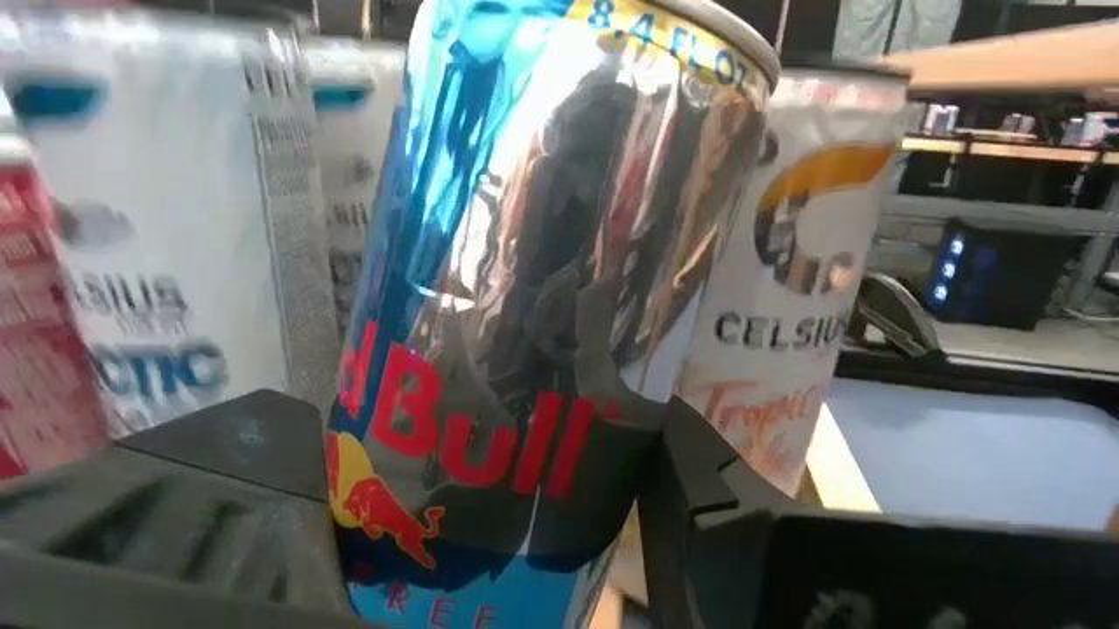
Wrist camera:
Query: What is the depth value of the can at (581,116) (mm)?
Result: 71 millimetres.
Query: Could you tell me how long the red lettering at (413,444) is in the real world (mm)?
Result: 14 millimetres.
